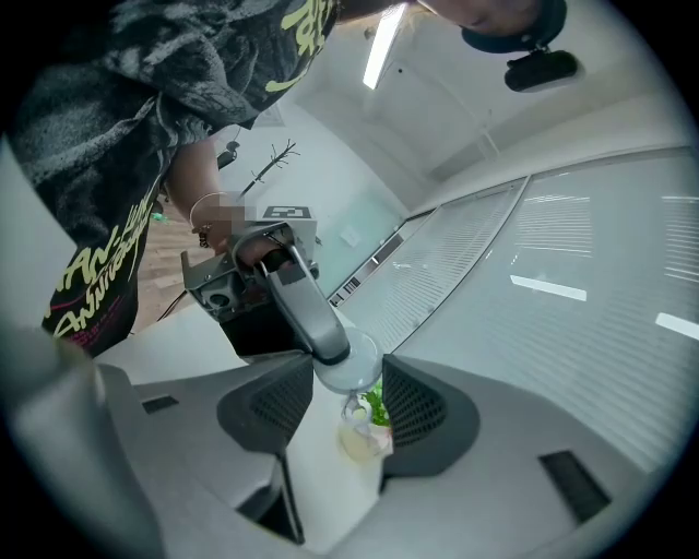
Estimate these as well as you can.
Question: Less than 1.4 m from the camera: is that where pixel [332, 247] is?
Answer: no

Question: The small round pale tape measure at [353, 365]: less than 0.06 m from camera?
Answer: no

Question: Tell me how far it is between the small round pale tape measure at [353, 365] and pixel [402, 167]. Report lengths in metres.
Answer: 3.05 m

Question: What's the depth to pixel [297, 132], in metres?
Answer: 2.15 m

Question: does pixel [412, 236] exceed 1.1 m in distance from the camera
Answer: yes

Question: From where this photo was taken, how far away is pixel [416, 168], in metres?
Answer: 2.39 m

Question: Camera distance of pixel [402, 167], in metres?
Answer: 2.37 m

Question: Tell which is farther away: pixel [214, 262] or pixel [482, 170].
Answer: pixel [482, 170]

